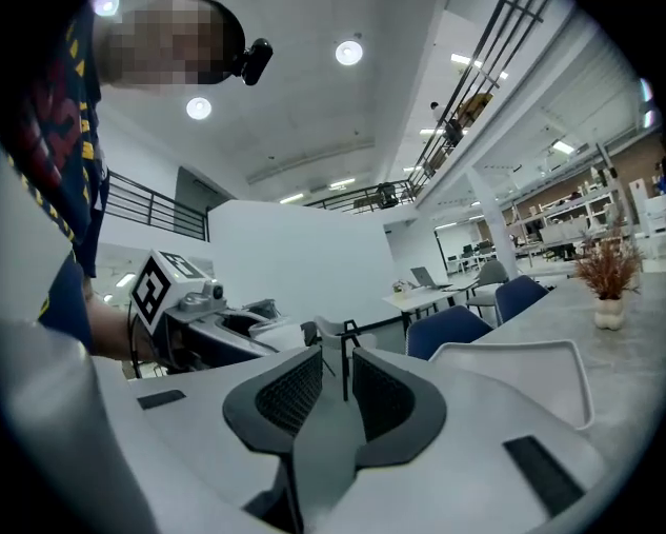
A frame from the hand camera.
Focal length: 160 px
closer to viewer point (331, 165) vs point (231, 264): point (231, 264)
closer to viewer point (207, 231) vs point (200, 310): point (200, 310)
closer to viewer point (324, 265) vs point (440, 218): point (324, 265)
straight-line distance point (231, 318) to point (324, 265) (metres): 2.88
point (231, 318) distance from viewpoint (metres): 0.19
